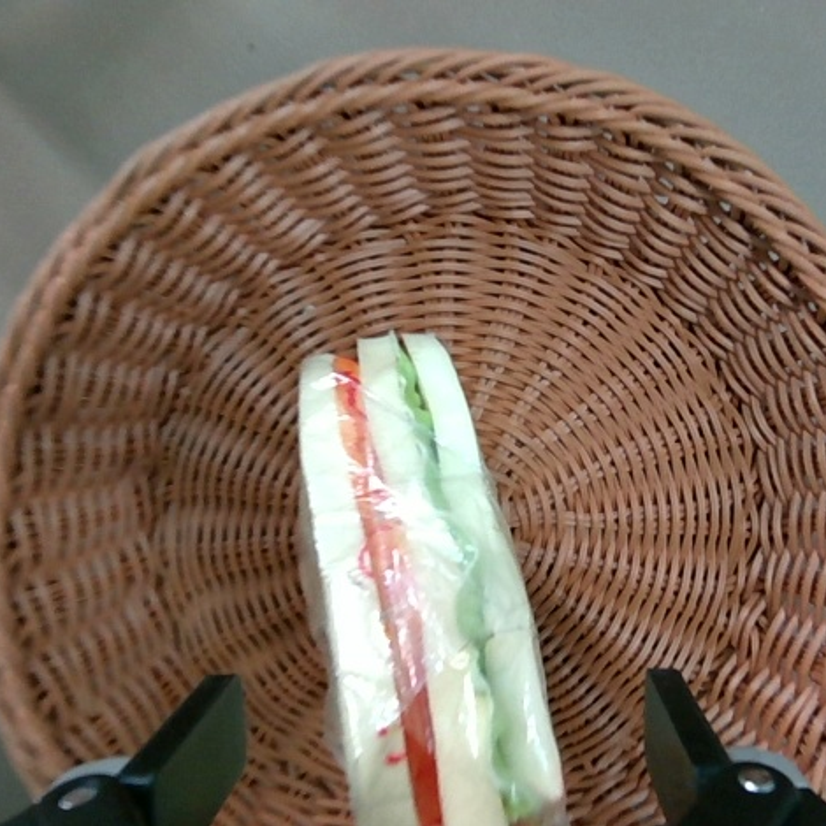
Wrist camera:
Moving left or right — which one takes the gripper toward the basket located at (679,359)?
right

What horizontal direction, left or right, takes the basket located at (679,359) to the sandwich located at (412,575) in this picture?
left

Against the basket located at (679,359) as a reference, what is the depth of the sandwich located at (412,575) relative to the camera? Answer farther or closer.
closer

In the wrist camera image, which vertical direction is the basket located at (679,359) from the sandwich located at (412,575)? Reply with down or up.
up

